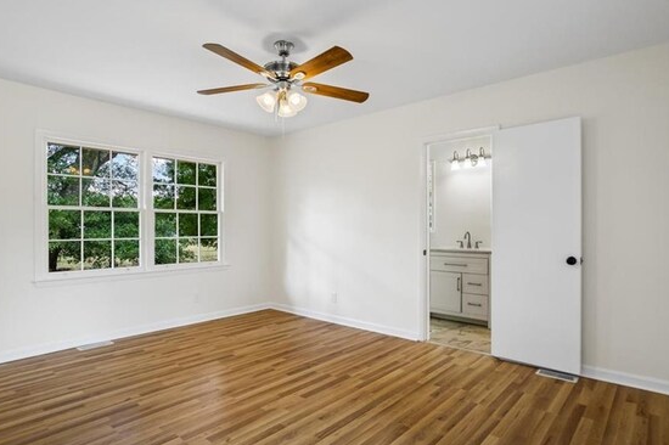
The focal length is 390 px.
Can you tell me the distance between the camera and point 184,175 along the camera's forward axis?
519 centimetres

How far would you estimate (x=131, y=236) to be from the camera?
473 centimetres

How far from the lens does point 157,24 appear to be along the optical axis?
270cm

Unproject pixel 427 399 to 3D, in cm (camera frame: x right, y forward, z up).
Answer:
(68, 281, -128)

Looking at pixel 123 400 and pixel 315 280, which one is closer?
pixel 123 400

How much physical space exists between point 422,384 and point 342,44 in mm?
2704

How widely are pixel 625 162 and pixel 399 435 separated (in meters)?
2.66

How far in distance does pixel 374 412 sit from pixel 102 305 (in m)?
3.33

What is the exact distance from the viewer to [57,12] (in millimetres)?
2583

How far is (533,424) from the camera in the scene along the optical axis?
2404 mm

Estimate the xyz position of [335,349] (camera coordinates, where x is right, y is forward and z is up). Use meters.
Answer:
(0.01, 4.00, -1.30)

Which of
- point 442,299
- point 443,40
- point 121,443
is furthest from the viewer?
point 442,299

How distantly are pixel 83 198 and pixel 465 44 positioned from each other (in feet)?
13.5

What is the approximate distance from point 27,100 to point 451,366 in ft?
15.6

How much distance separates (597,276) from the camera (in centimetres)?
309

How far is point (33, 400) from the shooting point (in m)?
2.95

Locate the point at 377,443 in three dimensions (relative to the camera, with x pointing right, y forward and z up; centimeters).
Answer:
(25, 226, -128)

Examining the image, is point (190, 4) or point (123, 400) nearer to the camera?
point (190, 4)

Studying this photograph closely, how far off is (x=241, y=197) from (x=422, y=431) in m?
4.17

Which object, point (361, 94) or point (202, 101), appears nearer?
point (361, 94)

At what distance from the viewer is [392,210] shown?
4525 mm

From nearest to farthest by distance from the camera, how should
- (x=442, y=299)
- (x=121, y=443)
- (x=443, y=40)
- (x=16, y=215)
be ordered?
(x=121, y=443) → (x=443, y=40) → (x=16, y=215) → (x=442, y=299)

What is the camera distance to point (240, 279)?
5.69m
